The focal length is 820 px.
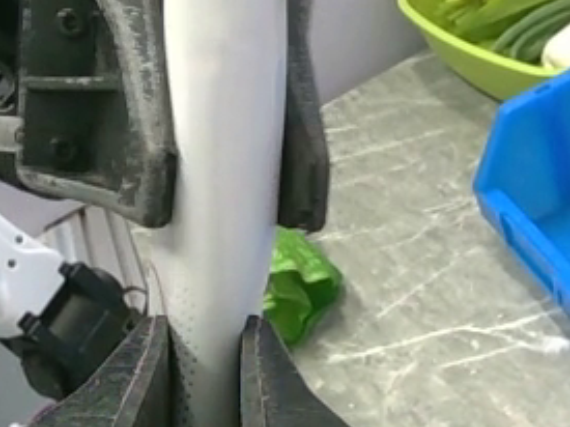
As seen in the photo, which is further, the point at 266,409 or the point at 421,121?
the point at 421,121

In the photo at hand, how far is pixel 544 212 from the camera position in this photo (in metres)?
0.65

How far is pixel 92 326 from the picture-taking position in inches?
22.40

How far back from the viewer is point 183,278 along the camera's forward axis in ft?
0.46

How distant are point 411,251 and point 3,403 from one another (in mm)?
390

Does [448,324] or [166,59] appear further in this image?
[448,324]

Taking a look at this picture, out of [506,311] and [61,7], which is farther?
[506,311]

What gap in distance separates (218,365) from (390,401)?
0.46m

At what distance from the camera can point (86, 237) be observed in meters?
0.85

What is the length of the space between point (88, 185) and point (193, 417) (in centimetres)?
5.8

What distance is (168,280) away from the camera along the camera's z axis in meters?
0.14

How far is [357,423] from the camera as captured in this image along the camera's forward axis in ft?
1.90

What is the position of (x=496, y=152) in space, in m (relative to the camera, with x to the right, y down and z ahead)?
(0.152, -0.044, 0.598)

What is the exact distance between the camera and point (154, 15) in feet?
0.48

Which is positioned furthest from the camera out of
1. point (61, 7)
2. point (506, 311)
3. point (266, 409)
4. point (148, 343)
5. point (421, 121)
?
point (421, 121)

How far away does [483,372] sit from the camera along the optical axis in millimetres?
573

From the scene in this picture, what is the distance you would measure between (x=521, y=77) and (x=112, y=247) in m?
0.42

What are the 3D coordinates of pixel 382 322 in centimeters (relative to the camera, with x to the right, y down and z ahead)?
(7.5, 8.4, 63.5)

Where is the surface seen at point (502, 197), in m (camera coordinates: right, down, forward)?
(0.159, -0.011, 0.607)

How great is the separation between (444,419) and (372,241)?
189 mm

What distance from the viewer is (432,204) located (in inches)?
27.80

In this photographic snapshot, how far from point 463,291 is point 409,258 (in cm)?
6.0

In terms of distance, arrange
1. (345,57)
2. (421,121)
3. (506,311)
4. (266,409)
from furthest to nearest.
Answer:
(345,57) → (421,121) → (506,311) → (266,409)
